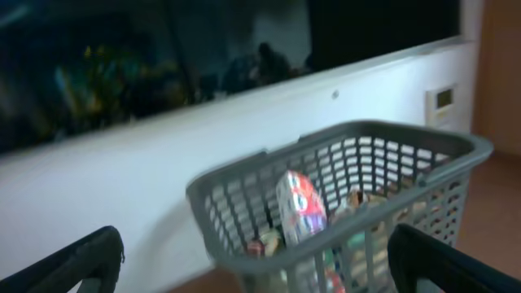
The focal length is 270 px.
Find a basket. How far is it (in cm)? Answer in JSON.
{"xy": [400, 162], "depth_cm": 53.7}
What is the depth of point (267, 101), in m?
0.622
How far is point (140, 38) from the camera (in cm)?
51.8
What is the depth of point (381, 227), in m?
0.335
